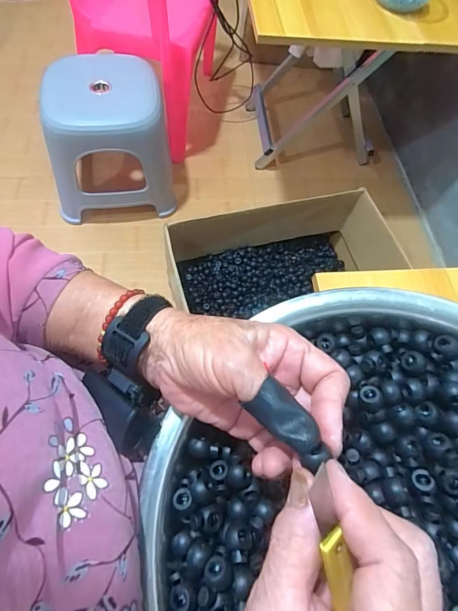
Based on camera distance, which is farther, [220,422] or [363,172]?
[363,172]

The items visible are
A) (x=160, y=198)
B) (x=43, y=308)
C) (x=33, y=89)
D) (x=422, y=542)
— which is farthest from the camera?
(x=33, y=89)

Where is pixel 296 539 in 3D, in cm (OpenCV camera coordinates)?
(3.0, 10.5, 19.1)

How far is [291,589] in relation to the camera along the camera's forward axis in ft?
0.597

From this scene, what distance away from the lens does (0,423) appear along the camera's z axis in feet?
0.673

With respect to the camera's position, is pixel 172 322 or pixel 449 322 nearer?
pixel 172 322

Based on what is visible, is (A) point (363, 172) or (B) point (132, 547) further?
(A) point (363, 172)

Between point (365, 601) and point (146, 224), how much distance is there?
3.107 ft

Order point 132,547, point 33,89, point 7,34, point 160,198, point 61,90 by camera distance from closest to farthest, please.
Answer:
point 132,547
point 61,90
point 160,198
point 33,89
point 7,34

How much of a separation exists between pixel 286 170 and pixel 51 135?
69.1 cm

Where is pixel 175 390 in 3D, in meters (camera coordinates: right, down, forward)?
(-0.038, 0.053, 0.260)

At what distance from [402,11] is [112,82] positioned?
1.976ft

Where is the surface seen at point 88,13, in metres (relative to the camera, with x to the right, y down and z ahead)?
(-0.354, -0.740, 0.822)

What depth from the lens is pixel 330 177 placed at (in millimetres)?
1156

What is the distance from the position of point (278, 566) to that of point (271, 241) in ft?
2.578

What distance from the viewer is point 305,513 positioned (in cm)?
19.7

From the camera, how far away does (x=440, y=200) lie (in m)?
1.068

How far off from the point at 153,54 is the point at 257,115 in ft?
1.570

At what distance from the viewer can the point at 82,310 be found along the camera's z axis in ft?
0.922

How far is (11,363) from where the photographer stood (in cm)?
23.7

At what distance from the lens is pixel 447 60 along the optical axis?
1004 millimetres

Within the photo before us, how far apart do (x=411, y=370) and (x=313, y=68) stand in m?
1.361

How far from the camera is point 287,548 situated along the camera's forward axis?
0.624 feet
